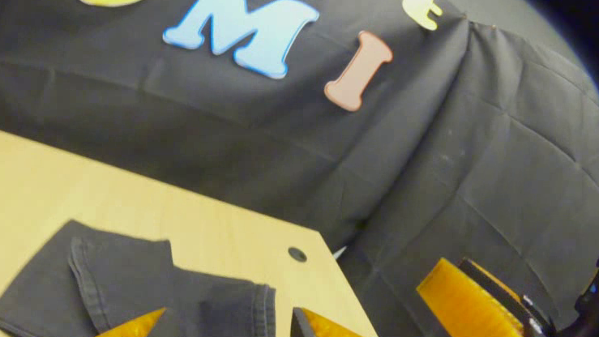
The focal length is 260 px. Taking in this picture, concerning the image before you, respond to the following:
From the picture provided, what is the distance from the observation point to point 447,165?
914 millimetres

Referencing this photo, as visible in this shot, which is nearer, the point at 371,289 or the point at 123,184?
the point at 123,184

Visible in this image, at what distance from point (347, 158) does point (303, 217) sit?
297 millimetres

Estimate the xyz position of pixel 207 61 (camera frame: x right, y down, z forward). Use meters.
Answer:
(-0.217, -0.327, 0.589)

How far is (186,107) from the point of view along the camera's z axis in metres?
0.624

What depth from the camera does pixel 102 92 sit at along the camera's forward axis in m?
0.523

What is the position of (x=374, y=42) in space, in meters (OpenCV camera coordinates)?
(0.274, -0.475, 0.738)

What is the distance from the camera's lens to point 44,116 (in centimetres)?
47.6

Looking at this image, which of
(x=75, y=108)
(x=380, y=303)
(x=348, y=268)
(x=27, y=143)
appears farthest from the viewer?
(x=348, y=268)

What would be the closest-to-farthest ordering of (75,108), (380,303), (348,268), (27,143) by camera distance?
(27,143) < (75,108) < (380,303) < (348,268)

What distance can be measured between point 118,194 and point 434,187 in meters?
1.010

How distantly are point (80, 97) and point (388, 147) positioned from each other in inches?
40.69

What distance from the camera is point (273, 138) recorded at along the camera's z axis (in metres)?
0.772

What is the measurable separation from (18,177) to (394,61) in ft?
3.644

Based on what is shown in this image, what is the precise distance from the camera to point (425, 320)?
23.49 inches

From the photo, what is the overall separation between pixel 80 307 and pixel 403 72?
1.072m

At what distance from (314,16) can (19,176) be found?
85.7 centimetres

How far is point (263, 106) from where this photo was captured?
0.707 metres

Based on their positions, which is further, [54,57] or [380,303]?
[380,303]

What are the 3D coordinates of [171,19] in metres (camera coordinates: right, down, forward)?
(-0.291, -0.463, 0.505)

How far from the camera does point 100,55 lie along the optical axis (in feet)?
1.579

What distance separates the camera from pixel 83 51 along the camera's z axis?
1.496 feet

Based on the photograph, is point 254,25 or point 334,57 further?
point 334,57
